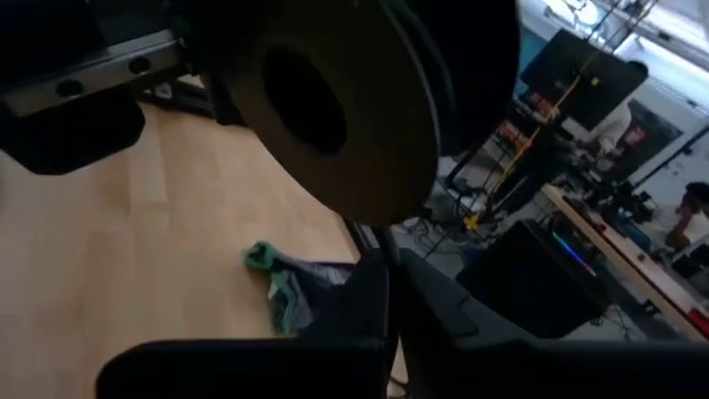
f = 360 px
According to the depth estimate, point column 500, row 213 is 302 cm from the camera.
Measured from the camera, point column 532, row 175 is 279 cm away.
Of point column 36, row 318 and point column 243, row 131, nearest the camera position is point column 36, row 318.
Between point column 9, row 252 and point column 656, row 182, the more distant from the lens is point column 656, row 182.
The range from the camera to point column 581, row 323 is 188 cm.
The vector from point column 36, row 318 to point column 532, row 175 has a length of 299 cm.
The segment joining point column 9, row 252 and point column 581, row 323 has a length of 224 cm.
